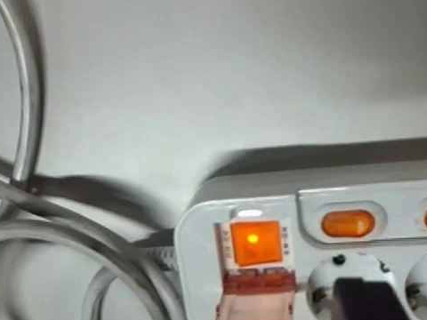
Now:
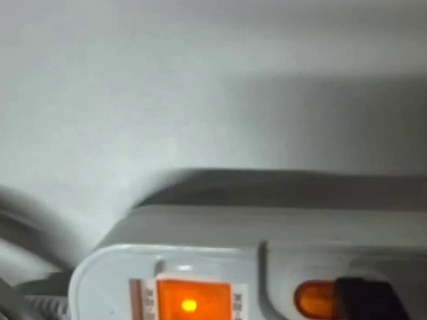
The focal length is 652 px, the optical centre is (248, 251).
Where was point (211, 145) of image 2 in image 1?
[260, 141]
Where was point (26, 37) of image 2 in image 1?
[135, 79]
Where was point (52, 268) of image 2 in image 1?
[152, 230]
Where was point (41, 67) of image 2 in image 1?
[145, 97]
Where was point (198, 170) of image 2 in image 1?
[252, 158]
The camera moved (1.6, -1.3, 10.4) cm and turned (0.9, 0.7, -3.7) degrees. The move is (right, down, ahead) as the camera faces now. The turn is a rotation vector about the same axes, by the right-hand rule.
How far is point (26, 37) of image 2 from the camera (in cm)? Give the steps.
Same point in image 1: (135, 79)
Lens distortion: small
Corrected for the turn = (135, 79) rotated by (-0.9, -0.7, 3.7) degrees = (138, 82)
Disparity in x = 138 - 26 = 112 px
Pixels from centre = 138 - 248 = -110 px
Depth = (focal length * move right - pixels from centre * move ahead) / disparity = (652 * 1.6 - (-110) * 10.4) / 112 = (1043.2 - (-1144)) / 112 = 2187.2 / 112 = 19.5 cm
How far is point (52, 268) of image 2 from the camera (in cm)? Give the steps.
Same point in image 1: (152, 230)
Lens distortion: small
Corrected for the turn = (152, 230) rotated by (-0.9, -0.7, 3.7) degrees = (145, 234)
Disparity in x = 145 - 52 = 93 px
Pixels from centre = 145 - 248 = -103 px
Depth = (focal length * move right - pixels from centre * move ahead) / disparity = (652 * 1.6 - (-103) * 10.4) / 93 = (1043.2 - (-1071.2)) / 93 = 2114.4 / 93 = 22.7 cm
